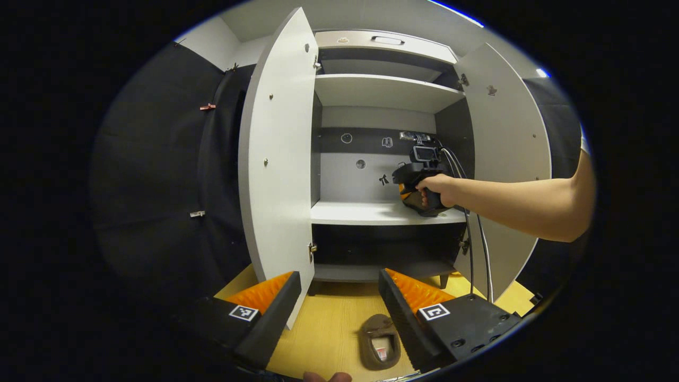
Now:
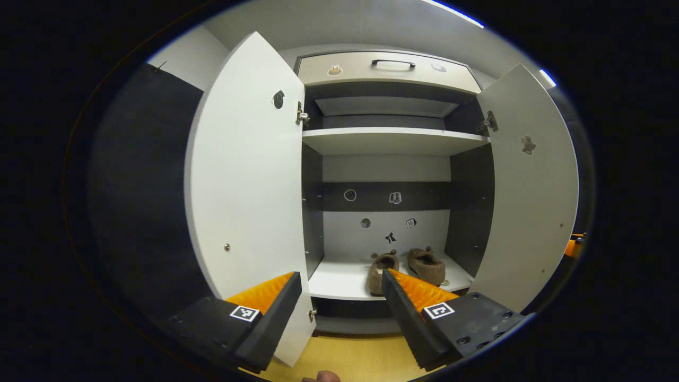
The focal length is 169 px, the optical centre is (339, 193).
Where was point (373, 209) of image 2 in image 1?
[367, 152]
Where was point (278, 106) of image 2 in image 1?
[306, 51]
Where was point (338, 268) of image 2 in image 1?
[335, 204]
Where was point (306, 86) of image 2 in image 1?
[320, 48]
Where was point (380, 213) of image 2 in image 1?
[373, 155]
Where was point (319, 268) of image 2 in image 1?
[317, 202]
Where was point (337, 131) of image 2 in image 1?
[344, 76]
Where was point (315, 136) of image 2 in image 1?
[324, 79]
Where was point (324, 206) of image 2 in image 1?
[322, 147]
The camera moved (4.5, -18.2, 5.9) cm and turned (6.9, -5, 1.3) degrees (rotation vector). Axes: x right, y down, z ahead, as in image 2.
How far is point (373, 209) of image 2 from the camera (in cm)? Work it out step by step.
Match in image 1: (367, 152)
Lens distortion: too large to triangulate
Estimated depth ~ 61.6 cm
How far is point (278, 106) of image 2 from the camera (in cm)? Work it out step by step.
Match in image 1: (306, 51)
Lens distortion: too large to triangulate
Estimated depth ~ 25.0 cm
